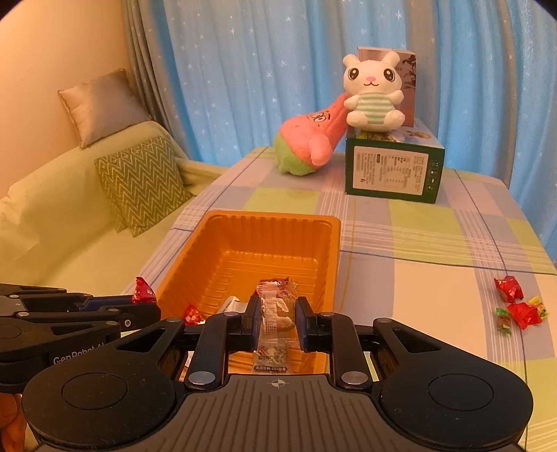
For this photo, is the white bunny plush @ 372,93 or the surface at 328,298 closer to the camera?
The surface at 328,298.
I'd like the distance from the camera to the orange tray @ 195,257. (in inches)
Estimated at 14.4 inches.
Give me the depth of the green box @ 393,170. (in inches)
Approximately 18.5 inches.
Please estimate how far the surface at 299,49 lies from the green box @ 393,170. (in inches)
Roughly 22.8 inches in a straight line.
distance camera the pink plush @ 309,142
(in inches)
Somewhere near 21.6 inches.
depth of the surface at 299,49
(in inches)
27.7 inches from the camera.
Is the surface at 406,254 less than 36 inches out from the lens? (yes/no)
yes
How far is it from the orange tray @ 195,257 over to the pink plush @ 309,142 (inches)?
Approximately 14.1 inches.
